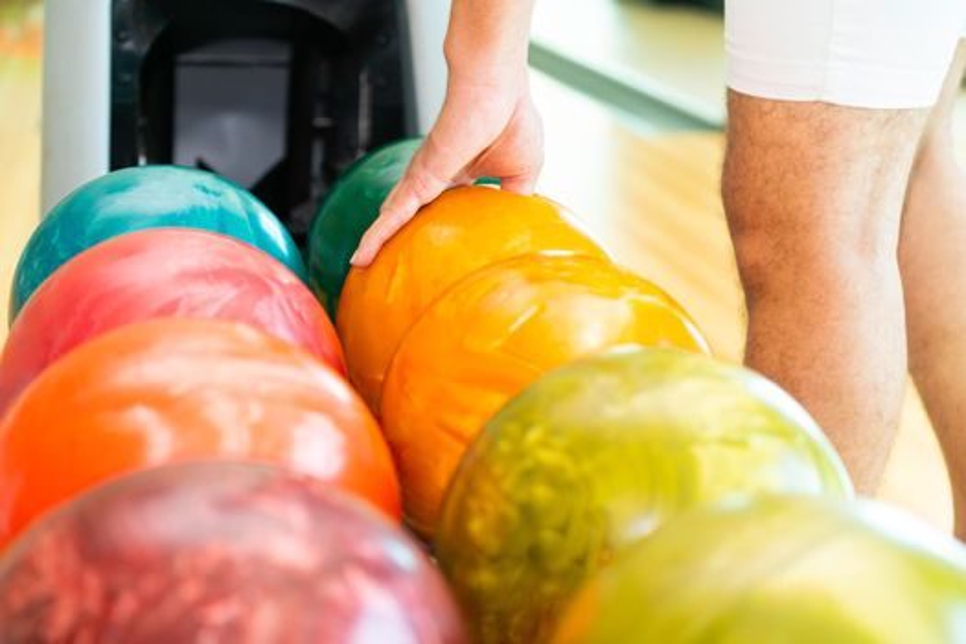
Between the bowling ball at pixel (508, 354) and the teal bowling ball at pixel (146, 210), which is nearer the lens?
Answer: the bowling ball
